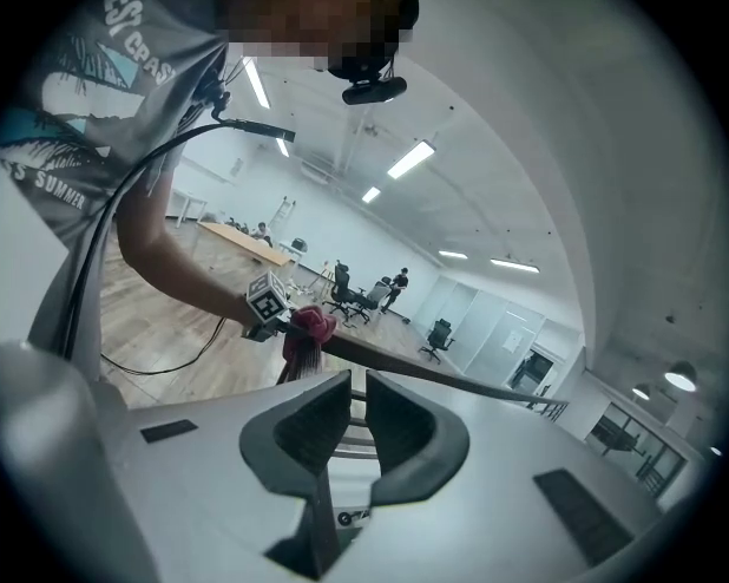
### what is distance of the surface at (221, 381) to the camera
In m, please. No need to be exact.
1.06 metres

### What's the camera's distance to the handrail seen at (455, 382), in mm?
785 millimetres

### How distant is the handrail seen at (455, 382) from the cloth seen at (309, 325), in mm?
792 millimetres

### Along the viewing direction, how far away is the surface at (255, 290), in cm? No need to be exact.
33 centimetres

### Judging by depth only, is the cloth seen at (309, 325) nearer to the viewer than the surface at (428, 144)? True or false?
True

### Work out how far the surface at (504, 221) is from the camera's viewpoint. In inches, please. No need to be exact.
132 inches

